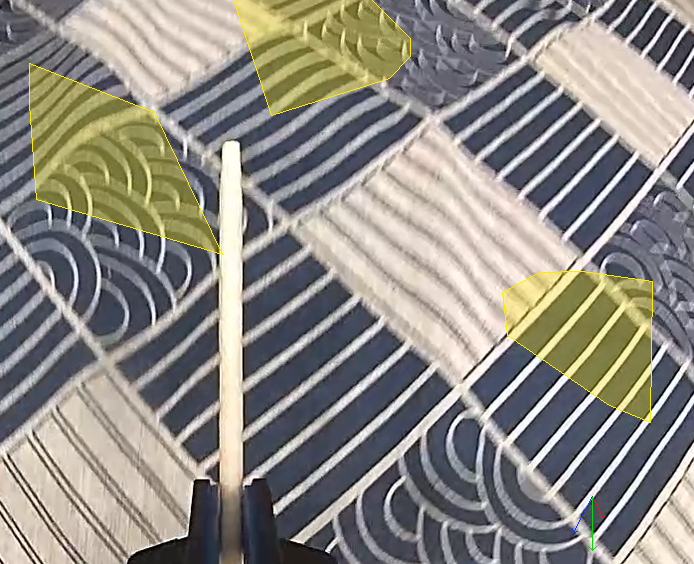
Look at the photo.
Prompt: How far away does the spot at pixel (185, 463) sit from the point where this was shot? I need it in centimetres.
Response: ~16.1 cm.

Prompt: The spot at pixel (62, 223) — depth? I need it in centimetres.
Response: ~19.1 cm.

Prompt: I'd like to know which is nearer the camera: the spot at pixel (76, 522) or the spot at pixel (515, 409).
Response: The spot at pixel (76, 522).

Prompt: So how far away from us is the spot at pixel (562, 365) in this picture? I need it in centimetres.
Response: ~19.3 cm.

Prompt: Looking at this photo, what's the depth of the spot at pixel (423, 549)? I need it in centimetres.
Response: ~16.0 cm.

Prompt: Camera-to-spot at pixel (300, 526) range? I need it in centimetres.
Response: ~15.8 cm.

